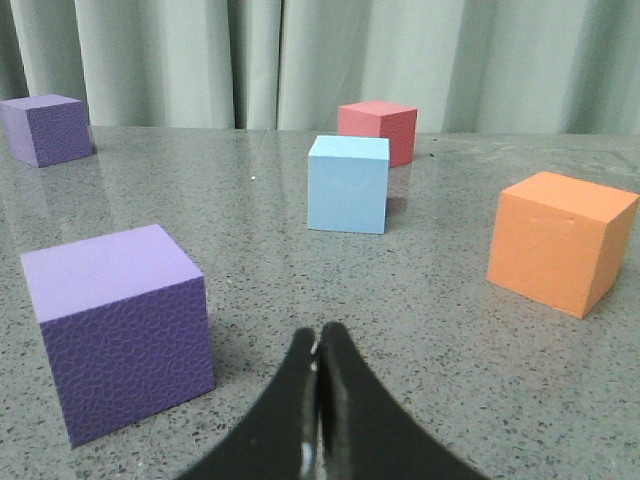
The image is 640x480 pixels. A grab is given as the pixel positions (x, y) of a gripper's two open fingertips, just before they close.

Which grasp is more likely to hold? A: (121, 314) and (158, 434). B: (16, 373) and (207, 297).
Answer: B

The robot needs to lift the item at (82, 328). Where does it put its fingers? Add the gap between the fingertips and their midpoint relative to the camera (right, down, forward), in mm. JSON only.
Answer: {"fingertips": [[12, 357], [208, 296]], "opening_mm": 83, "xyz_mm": [-88, 43, 221]}

